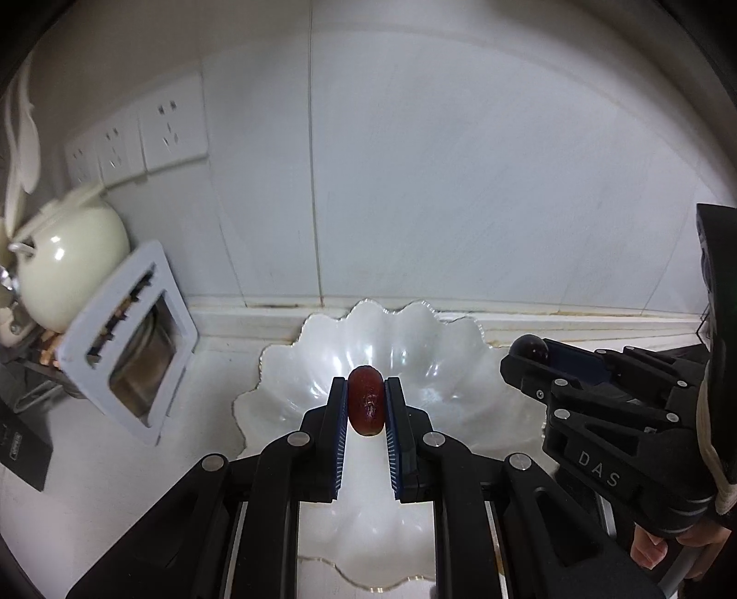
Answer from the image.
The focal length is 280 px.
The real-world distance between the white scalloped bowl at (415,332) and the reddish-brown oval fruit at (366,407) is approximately 22.2 centimetres.
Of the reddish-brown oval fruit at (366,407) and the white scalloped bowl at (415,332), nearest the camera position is the reddish-brown oval fruit.
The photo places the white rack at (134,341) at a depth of 23.2 centimetres.
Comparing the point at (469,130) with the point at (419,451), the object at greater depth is the point at (469,130).
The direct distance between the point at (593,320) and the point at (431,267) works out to 30.3 centimetres.
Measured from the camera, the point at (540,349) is 14.7 centimetres away.
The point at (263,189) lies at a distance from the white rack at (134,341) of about 21.6 centimetres.
